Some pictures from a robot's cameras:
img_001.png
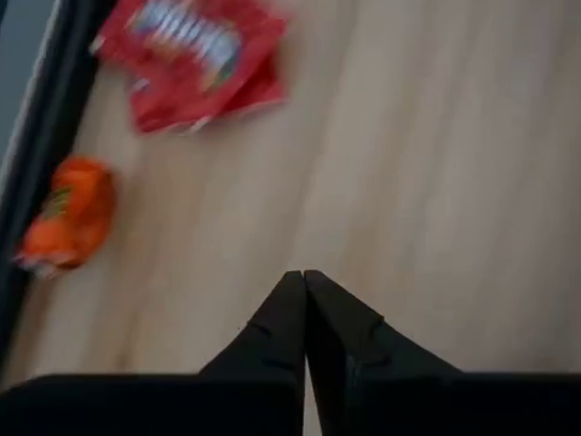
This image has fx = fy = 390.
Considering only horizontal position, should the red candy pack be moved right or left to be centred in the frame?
right
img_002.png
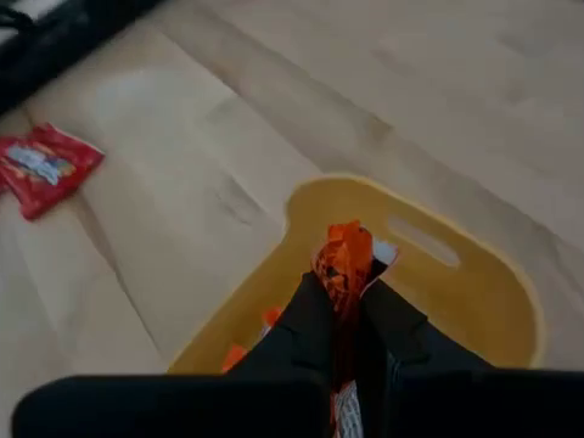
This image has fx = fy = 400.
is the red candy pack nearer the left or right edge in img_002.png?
left
